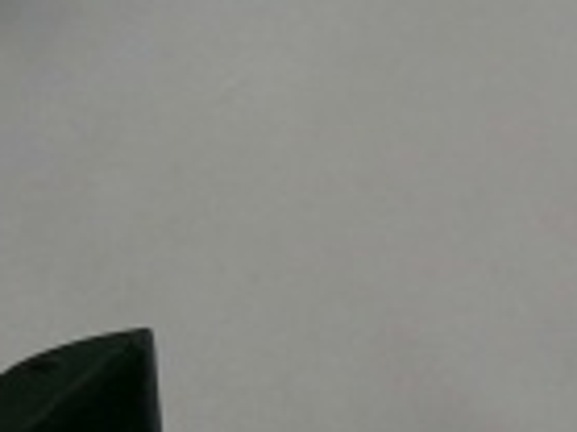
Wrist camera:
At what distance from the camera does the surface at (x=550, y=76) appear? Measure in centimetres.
23.2 centimetres.

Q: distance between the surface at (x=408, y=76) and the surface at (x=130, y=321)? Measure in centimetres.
10.1 centimetres.

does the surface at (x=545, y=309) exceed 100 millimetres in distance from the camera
Yes.

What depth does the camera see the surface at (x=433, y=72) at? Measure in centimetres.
25.5 centimetres.

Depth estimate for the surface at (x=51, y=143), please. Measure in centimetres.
32.3 centimetres.

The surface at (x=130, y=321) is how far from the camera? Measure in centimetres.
24.6 centimetres.

